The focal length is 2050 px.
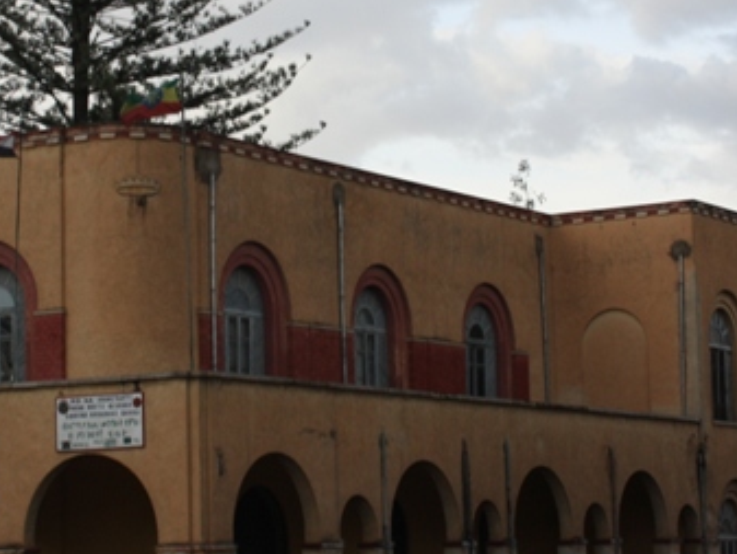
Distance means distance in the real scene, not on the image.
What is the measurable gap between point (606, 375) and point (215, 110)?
11.9 meters

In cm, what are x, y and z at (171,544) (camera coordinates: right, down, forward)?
(-241, 327, 2518)

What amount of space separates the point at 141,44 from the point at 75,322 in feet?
56.4

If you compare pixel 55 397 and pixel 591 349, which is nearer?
pixel 55 397

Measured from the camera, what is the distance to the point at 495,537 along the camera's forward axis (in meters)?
31.4

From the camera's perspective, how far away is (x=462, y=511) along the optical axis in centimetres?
3013

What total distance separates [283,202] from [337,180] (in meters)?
1.65

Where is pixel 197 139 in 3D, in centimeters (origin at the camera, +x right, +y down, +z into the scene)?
(-246, -199, 2950)

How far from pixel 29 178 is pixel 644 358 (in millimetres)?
13854

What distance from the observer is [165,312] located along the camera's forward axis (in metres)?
28.9

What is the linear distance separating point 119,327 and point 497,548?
6887 mm

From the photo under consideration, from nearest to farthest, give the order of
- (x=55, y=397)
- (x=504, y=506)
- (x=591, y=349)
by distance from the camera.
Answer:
(x=55, y=397)
(x=504, y=506)
(x=591, y=349)

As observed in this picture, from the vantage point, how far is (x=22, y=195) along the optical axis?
29522 mm

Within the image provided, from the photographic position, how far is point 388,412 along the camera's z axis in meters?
28.7

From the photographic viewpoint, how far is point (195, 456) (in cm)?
2518

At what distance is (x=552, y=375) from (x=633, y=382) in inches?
59.2

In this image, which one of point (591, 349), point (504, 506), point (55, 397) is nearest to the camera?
point (55, 397)

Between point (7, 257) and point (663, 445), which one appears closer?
point (7, 257)

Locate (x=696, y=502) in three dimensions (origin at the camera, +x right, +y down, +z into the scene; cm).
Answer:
(584, 401, 3717)

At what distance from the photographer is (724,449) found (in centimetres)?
3872

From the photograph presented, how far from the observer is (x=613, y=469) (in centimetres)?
3438

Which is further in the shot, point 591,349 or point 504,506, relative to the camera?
point 591,349

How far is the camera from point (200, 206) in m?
29.6
